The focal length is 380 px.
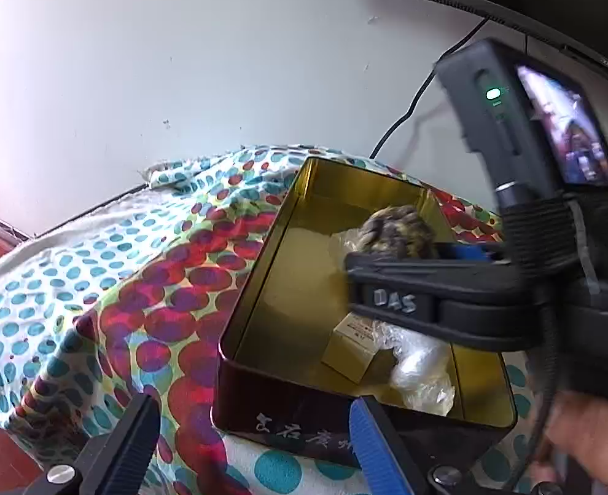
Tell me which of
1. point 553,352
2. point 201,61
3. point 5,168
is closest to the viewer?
point 553,352

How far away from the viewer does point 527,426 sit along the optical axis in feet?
0.722

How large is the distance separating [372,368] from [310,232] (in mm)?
192

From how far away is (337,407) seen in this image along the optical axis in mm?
153

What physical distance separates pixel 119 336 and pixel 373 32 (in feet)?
1.801

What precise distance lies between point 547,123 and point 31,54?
3.974 feet

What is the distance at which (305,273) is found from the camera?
1.046 feet

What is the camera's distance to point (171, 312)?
24.5 cm

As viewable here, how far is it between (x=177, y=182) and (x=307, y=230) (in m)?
0.438

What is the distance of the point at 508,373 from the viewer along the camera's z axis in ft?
0.879

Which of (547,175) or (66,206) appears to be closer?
(547,175)

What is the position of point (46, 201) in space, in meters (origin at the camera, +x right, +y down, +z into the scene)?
(-0.811, -0.173, 1.001)

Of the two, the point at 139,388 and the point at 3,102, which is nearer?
the point at 139,388

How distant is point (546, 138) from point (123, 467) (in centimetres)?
14.2

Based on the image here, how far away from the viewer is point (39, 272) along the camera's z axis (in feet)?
1.494

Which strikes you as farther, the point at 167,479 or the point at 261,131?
the point at 261,131

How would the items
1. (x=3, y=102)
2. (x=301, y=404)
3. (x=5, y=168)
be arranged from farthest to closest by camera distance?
(x=5, y=168) > (x=3, y=102) > (x=301, y=404)

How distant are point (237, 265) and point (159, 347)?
11.0 cm

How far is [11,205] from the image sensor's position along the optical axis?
1.108 metres

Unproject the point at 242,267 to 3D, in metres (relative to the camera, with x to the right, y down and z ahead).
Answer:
(-0.050, 0.016, 0.307)

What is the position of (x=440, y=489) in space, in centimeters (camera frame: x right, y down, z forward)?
(3.1, 4.9, 6.5)

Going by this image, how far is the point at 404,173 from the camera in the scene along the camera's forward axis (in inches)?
23.40

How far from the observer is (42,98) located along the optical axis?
0.826 meters
